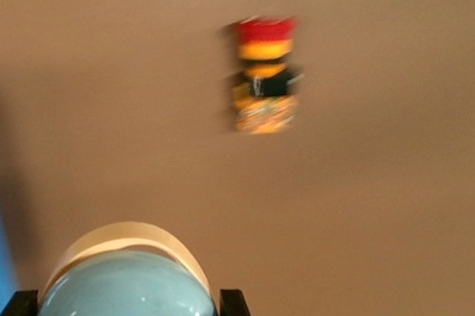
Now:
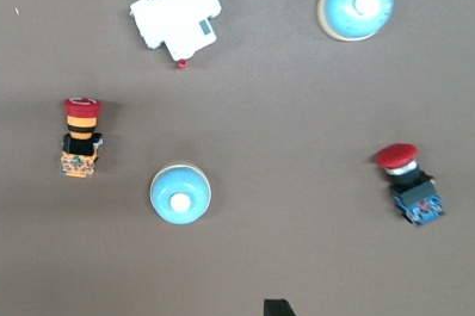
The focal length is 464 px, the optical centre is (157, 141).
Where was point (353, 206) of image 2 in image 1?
out of view
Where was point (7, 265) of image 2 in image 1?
hidden
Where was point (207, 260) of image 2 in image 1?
[417, 209]
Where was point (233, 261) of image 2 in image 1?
[448, 203]
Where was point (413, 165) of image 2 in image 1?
out of view
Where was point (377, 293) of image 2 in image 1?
out of view
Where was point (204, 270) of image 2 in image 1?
[415, 222]
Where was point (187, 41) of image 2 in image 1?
out of view
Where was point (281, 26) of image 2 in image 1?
out of view
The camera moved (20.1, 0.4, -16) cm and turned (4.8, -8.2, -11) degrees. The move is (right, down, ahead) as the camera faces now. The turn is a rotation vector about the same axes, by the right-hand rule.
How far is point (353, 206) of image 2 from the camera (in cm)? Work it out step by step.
In image 1: out of view, so can't triangulate
Estimated depth ≈ 48.6 cm
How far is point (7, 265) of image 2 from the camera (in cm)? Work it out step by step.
In image 1: hidden, so can't triangulate
Estimated depth ≈ 52.4 cm
